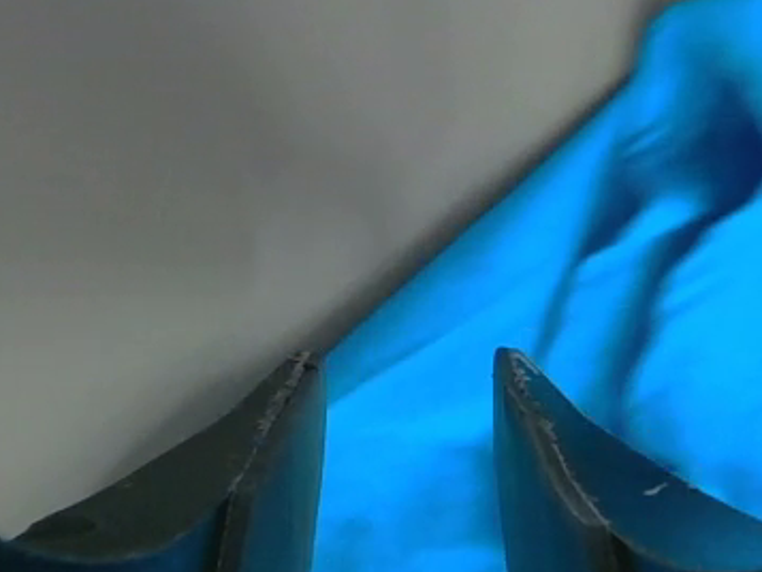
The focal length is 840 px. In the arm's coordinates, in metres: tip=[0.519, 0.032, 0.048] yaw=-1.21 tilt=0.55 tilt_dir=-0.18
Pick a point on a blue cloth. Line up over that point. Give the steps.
Blue cloth: pixel (649, 263)
Where the gripper would land: (369, 308)
Offset right in the image ≈ 0.063 m
Offset up in the image ≈ 0.003 m
Image right, in the arm's axes = (cos(yaw), sin(yaw)) = (cos(-1.21), sin(-1.21)) = (0.353, -0.936)
Image up, in the arm's axes = (-sin(yaw), cos(yaw)) = (0.936, 0.353)
Move = offset right × image right + offset up × image up = 0.063 × (0.353, -0.936) + 0.003 × (0.936, 0.353) = (0.025, -0.058) m
New position = tip + move = (0.519, 0.032) + (0.025, -0.058) = (0.544, -0.026) m
Distance to move = √(0.025² + (-0.058)²) = 0.063 m
Lined up before moving (within 0.02 m)? 0.063 ≥ 0.02, so no
